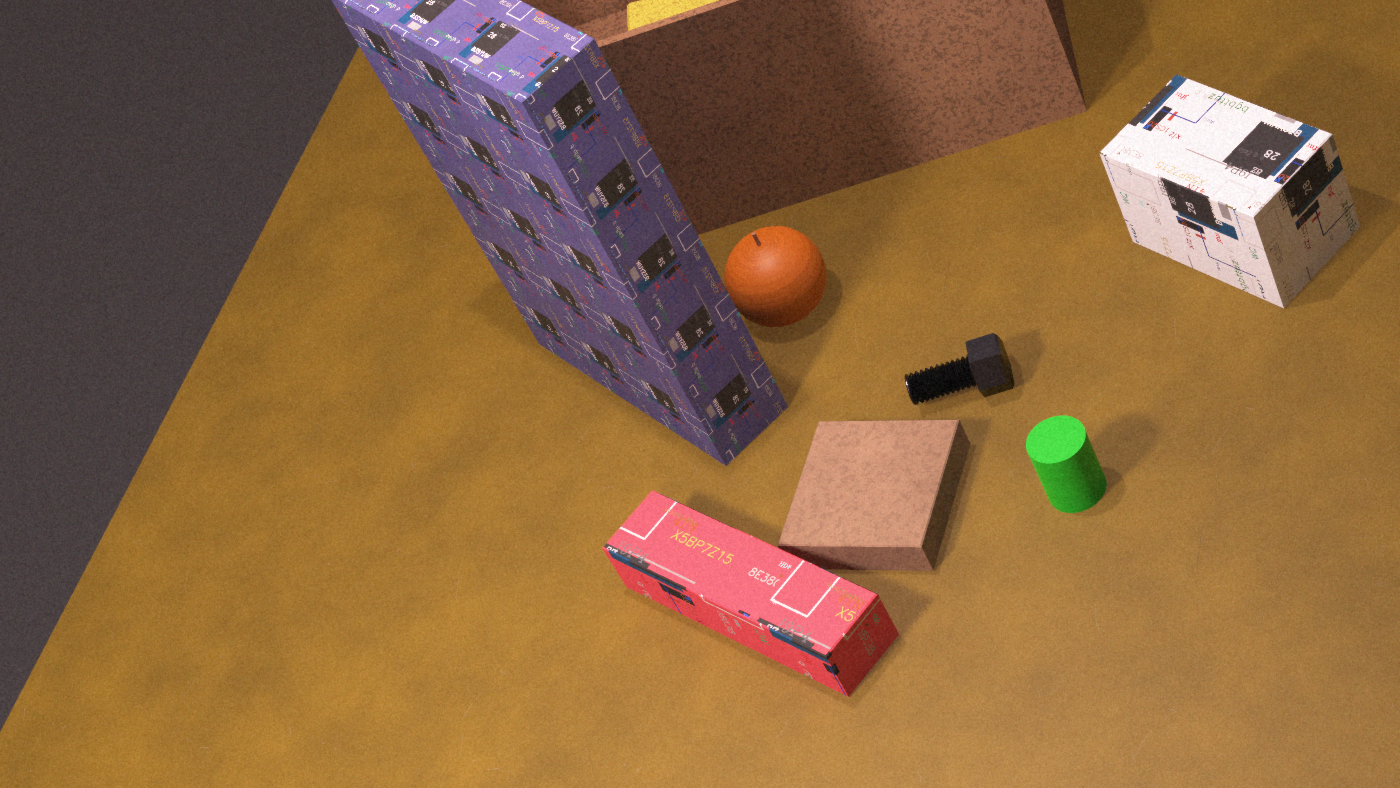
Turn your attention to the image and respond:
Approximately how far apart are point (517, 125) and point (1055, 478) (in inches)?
13.94

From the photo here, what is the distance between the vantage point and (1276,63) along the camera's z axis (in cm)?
182.2

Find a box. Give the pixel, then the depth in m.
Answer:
(752,592), 1.638 m

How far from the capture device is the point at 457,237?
78.87 inches

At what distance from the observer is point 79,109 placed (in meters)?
3.553

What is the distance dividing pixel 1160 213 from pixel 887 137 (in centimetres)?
22.0

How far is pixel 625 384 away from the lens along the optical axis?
71.18 inches

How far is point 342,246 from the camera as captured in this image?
204.3cm

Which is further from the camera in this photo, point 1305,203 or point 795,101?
point 795,101

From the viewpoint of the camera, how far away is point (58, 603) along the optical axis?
2.976 m

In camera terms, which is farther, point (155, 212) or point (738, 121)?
point (155, 212)

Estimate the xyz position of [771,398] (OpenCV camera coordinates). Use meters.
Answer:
(0.043, 0.003, 1.767)

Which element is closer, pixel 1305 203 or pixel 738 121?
pixel 1305 203

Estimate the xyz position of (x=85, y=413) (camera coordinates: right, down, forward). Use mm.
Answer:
(-663, 21, 3163)

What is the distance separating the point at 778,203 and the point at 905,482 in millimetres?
293

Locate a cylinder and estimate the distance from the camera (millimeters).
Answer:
[1066, 464], 1614 millimeters

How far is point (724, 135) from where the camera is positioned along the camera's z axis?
1.855 metres

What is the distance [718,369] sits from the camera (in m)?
1.729

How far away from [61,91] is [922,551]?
2202mm
